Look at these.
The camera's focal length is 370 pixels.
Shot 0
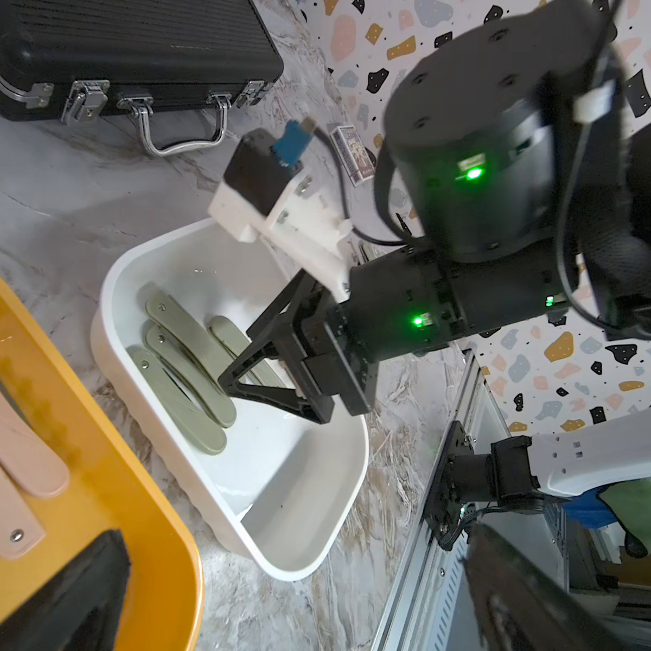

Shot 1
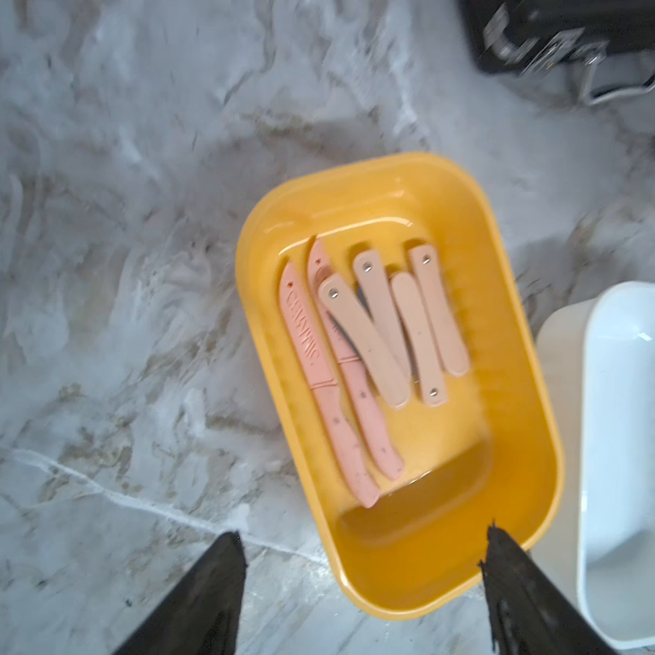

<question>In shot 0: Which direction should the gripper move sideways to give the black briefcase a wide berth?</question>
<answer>Right</answer>
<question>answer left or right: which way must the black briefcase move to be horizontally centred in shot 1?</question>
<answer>Left</answer>
